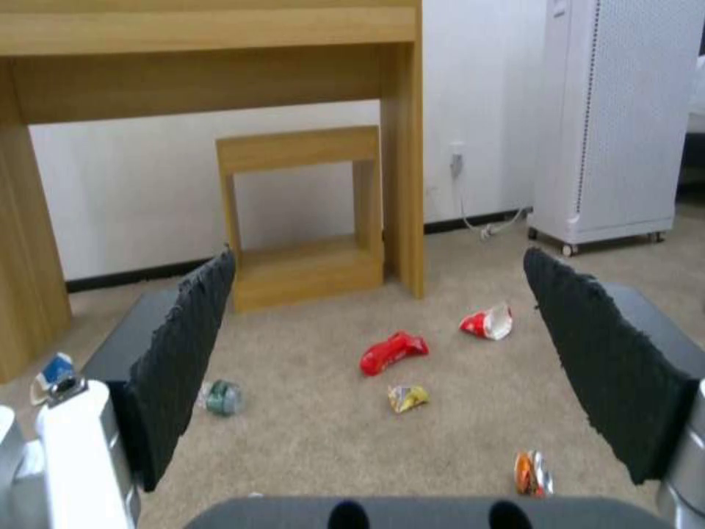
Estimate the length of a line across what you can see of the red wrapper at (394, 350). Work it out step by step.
Physical size ≈ 19.8 cm
Edge pixels: (360, 364), (422, 339)
Apparent size = sqrt((422 - 360)^2 + (364 - 339)^2) = 67 px
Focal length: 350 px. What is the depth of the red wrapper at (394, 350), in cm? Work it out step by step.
Distance = focal length * physical size / apparent size = 350 * 19.8 / 67 = 103.4 cm
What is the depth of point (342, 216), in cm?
184.0
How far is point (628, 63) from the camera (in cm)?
139.6
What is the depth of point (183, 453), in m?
0.77
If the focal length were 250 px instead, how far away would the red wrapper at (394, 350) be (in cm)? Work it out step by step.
Distance = focal length * physical size / apparent size = 250 * 19.8 / 67 = 73.9 cm
